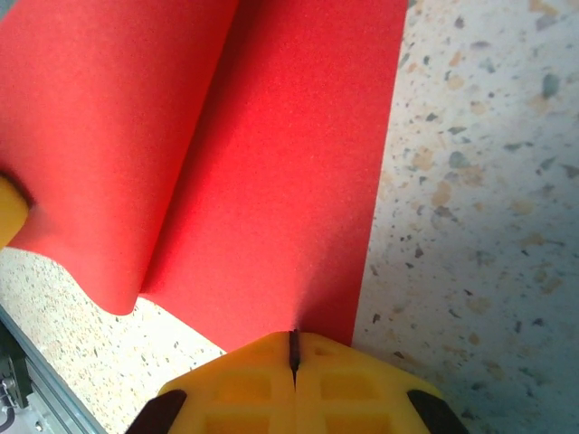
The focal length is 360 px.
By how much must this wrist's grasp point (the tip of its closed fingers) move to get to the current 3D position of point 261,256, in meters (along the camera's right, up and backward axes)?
(-0.009, 0.025, -0.001)

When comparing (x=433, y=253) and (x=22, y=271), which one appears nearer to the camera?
(x=433, y=253)

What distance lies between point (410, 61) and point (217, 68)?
1.82 inches

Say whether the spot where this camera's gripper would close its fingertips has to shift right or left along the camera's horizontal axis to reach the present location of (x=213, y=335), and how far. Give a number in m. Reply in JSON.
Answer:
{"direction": "left", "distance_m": 0.027}

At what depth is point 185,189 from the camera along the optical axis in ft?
0.344

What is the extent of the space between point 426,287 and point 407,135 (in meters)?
0.030

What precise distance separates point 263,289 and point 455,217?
54mm

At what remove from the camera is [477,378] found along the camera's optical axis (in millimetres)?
67

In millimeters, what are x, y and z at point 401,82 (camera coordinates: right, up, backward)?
(20, 25, -63)

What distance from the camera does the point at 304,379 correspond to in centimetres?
6.7

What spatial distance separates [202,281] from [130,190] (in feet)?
0.121

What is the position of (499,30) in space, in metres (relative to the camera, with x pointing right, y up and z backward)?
(0.031, 0.028, -0.052)

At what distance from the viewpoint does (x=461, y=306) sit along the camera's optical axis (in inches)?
2.58

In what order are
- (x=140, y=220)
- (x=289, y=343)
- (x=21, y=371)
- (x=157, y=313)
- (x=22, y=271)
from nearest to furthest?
1. (x=289, y=343)
2. (x=140, y=220)
3. (x=157, y=313)
4. (x=22, y=271)
5. (x=21, y=371)

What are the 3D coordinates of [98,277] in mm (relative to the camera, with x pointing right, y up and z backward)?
(-65, -19, -119)

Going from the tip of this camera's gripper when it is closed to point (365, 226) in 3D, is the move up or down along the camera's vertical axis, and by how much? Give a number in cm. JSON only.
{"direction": "up", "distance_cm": 3.3}

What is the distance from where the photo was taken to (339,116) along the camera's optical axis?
0.071m

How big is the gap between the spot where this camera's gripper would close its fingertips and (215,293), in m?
0.033

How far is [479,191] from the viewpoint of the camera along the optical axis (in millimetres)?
59

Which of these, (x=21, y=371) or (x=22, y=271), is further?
(x=21, y=371)

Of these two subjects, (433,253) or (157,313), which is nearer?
(433,253)

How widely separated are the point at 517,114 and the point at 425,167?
16 mm

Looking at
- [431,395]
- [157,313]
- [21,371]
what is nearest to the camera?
[431,395]

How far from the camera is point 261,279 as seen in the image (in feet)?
0.315

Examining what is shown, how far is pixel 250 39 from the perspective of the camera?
78 mm

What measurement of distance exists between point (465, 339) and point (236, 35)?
0.263ft

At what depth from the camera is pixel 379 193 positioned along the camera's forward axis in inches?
2.77
